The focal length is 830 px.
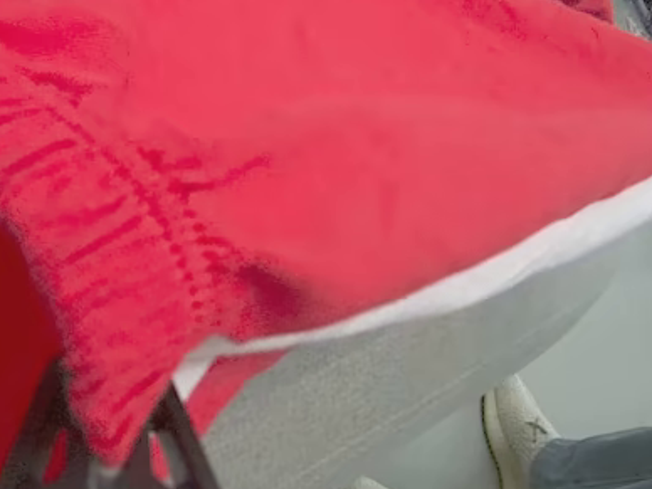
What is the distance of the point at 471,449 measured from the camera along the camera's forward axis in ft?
3.66

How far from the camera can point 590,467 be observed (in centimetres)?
101.8

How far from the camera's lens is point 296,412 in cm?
24.9

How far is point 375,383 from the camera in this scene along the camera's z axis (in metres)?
0.30

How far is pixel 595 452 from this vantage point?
3.344 ft
